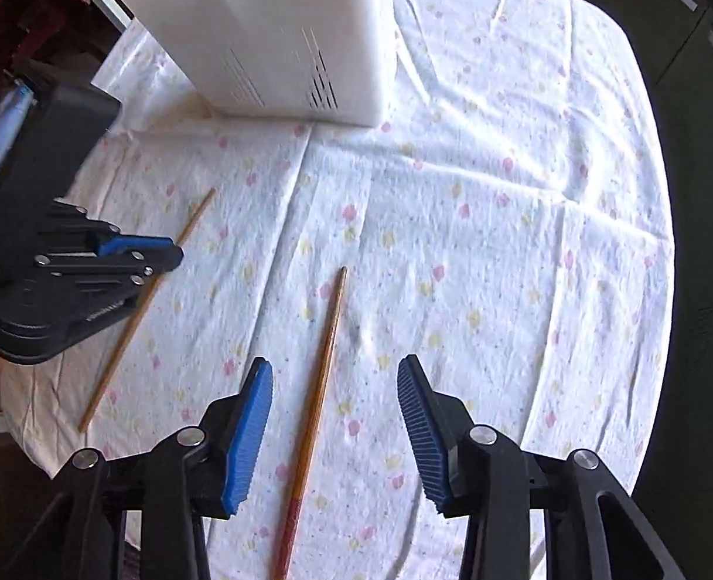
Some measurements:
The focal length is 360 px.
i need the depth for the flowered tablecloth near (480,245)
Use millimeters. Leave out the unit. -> 210
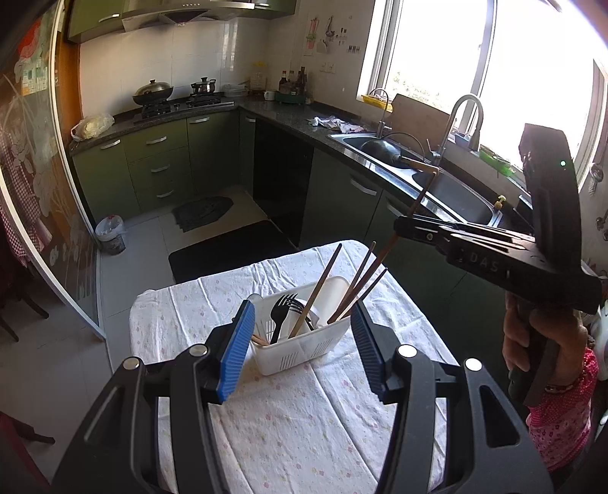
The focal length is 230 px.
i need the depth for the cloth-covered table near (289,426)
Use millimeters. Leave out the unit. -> 287
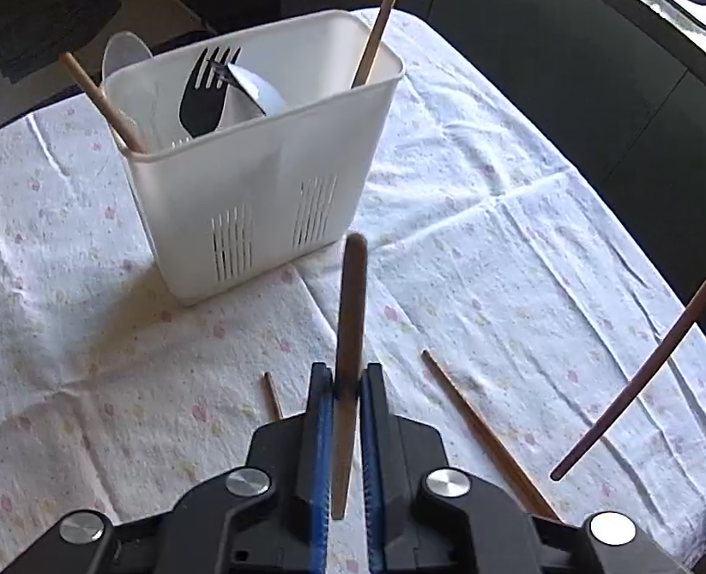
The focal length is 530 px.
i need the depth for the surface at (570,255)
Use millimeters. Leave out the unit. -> 413
